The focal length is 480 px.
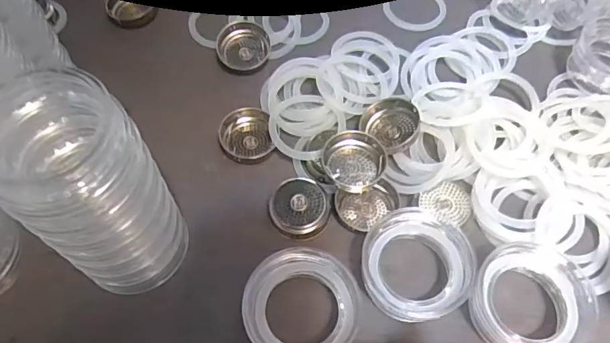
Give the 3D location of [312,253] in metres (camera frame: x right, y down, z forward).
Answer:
(0.005, 0.051, 0.298)

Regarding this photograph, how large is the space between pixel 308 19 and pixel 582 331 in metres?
0.32

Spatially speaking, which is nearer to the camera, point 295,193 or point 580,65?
point 295,193

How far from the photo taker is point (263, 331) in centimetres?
28.1

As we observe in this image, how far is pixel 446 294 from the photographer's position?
303 millimetres

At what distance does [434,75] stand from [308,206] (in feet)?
0.55

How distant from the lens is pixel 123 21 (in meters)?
0.43

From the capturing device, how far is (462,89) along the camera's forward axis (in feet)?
1.27

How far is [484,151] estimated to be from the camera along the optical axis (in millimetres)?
342

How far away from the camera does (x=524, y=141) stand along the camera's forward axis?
354 millimetres

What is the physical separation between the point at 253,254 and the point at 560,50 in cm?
32.5

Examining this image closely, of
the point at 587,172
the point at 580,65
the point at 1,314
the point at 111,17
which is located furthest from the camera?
the point at 111,17

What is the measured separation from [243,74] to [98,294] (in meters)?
0.21

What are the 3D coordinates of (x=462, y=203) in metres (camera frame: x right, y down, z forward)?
(0.111, 0.022, 0.337)

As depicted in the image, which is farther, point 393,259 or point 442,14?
point 442,14

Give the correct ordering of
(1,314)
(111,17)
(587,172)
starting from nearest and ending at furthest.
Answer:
(1,314)
(587,172)
(111,17)

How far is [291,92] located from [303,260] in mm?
158

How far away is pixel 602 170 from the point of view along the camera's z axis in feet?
1.13

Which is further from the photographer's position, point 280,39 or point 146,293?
point 280,39

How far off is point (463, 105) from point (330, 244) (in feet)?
0.50

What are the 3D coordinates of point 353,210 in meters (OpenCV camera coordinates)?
(0.035, 0.028, 0.342)

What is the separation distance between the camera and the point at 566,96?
393 mm

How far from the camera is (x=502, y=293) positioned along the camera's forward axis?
1.036 feet
